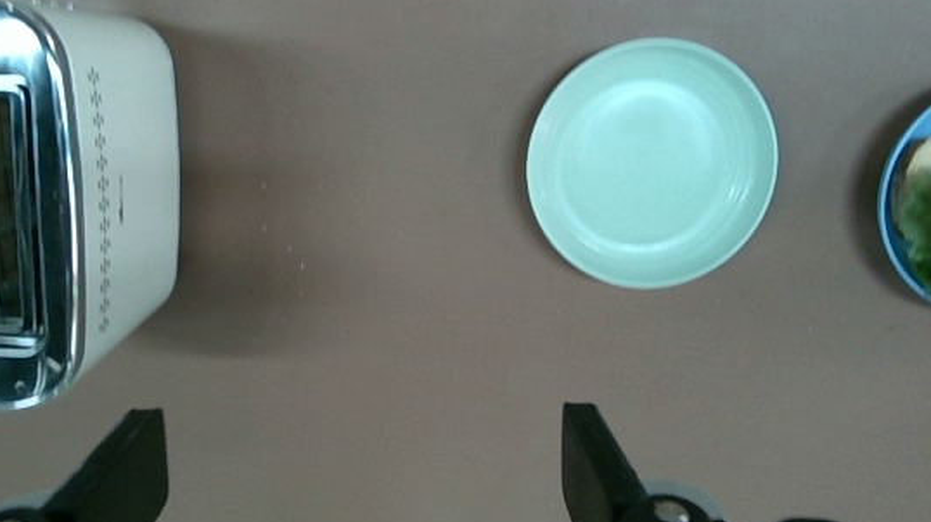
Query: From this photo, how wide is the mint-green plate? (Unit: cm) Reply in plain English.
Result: The real-world width of the mint-green plate is close to 19.8 cm.
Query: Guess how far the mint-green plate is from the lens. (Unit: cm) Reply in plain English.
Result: Along the camera's viewing axis, the mint-green plate is 54.4 cm out.
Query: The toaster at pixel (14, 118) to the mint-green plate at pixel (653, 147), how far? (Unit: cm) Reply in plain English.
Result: In the real scene, the toaster at pixel (14, 118) and the mint-green plate at pixel (653, 147) are separated by 45.3 cm, point to point.
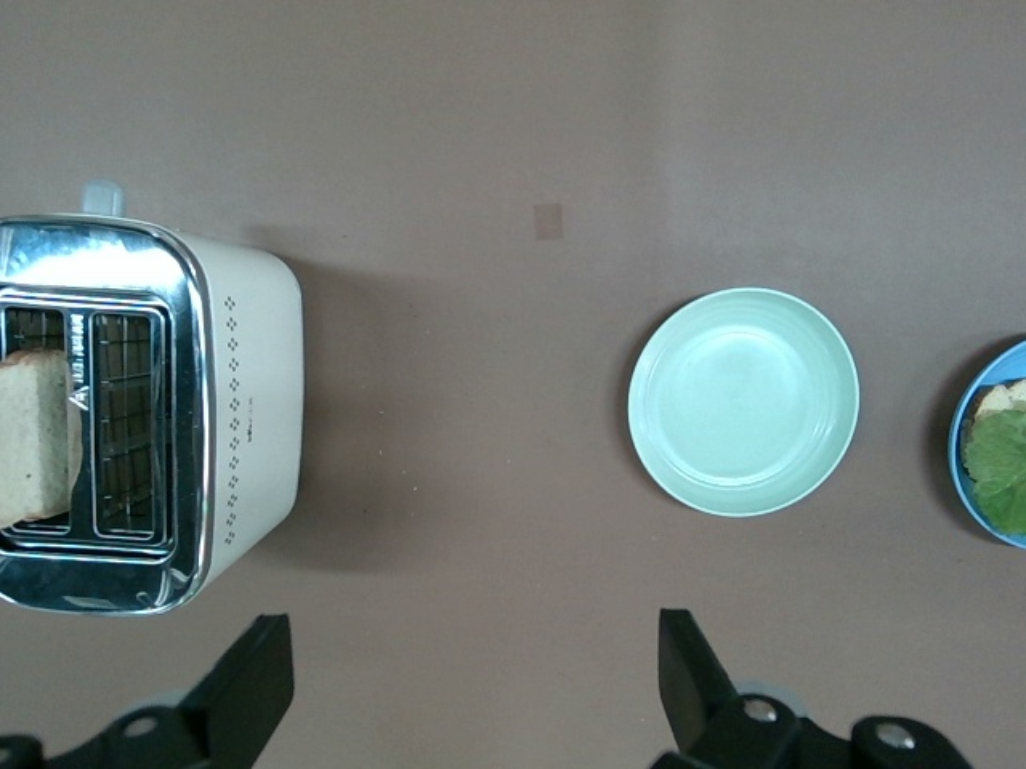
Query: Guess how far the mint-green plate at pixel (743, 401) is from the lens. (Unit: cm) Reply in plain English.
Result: Along the camera's viewing axis, the mint-green plate at pixel (743, 401) is 54.7 cm out.
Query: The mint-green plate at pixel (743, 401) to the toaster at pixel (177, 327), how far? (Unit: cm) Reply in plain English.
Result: In the real scene, the mint-green plate at pixel (743, 401) and the toaster at pixel (177, 327) are separated by 44.2 cm, point to point.
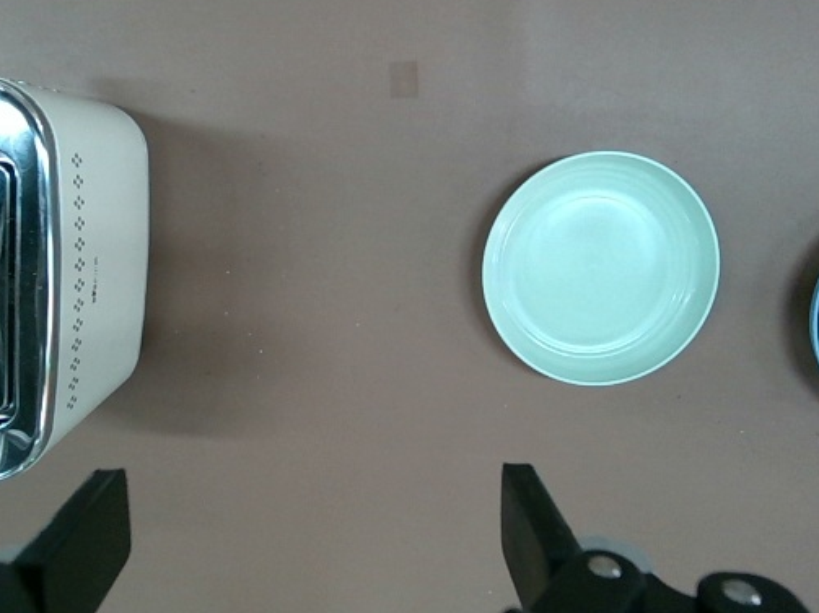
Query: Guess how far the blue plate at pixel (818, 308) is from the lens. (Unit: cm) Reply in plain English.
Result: Along the camera's viewing axis, the blue plate at pixel (818, 308) is 53.3 cm out.
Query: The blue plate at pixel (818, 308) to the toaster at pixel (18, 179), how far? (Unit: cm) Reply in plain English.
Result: In the real scene, the blue plate at pixel (818, 308) and the toaster at pixel (18, 179) are separated by 61.8 cm, point to point.
